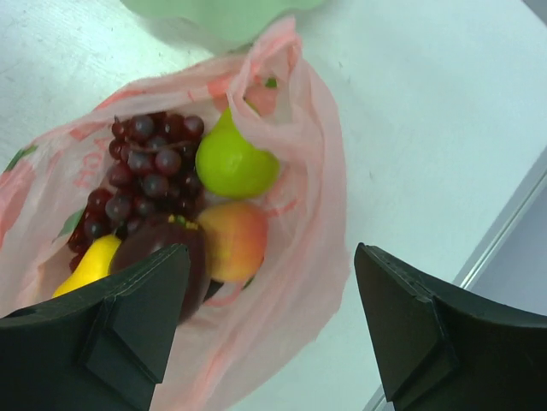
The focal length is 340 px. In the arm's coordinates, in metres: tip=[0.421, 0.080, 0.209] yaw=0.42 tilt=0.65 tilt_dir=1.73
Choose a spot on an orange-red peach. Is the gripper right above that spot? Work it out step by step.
Orange-red peach: pixel (234, 226)
Spot straight below the gripper: (235, 187)
Gap right in the picture: about -0.002 m
Gap up in the picture: about -0.031 m
Picture right, in the arm's axes = (cos(yaw), sin(yaw)) = (cos(0.42), sin(0.42)) = (0.913, 0.408)
Picture up, in the arm's axes = (-sin(yaw), cos(yaw)) = (-0.408, 0.913)
Move = gap right * picture right + gap up * picture up = -0.002 * (0.913, 0.408) + (-0.031) * (-0.408, 0.913) = (0.011, -0.029) m
Goal = tip + move = (0.421, 0.080) + (0.011, -0.029) = (0.432, 0.051) m
Distance to move = sqrt(0.011^2 + (-0.029)^2) = 0.031 m
Lined up (within 0.02 m)? 0.031 >= 0.02, so no
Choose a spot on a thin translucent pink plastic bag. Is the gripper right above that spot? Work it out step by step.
Thin translucent pink plastic bag: pixel (244, 344)
Spot straight below the gripper: (235, 187)
Gap right in the picture: about 0.002 m
Gap up in the picture: about -0.129 m
Picture right, in the arm's axes = (cos(yaw), sin(yaw)) = (cos(0.42), sin(0.42)) = (0.913, 0.408)
Picture up, in the arm's axes = (-sin(yaw), cos(yaw)) = (-0.408, 0.913)
Move = gap right * picture right + gap up * picture up = 0.002 * (0.913, 0.408) + (-0.129) * (-0.408, 0.913) = (0.054, -0.117) m
Goal = tip + move = (0.421, 0.080) + (0.054, -0.117) = (0.475, -0.037) m
Distance to move = sqrt(0.054^2 + (-0.117)^2) = 0.129 m
Lined up (within 0.02 m)? 0.129 >= 0.02, so no
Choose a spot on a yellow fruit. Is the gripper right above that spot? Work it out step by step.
Yellow fruit: pixel (91, 269)
Spot straight below the gripper: (235, 187)
Gap right in the picture: about -0.116 m
Gap up in the picture: about -0.060 m
Picture right, in the arm's axes = (cos(yaw), sin(yaw)) = (cos(0.42), sin(0.42)) = (0.913, 0.408)
Picture up, in the arm's axes = (-sin(yaw), cos(yaw)) = (-0.408, 0.913)
Move = gap right * picture right + gap up * picture up = -0.116 * (0.913, 0.408) + (-0.060) * (-0.408, 0.913) = (-0.081, -0.102) m
Goal = tip + move = (0.421, 0.080) + (-0.081, -0.102) = (0.340, -0.022) m
Distance to move = sqrt((-0.081)^2 + (-0.102)^2) = 0.130 m
Lined up (within 0.02 m)? 0.130 >= 0.02, so no
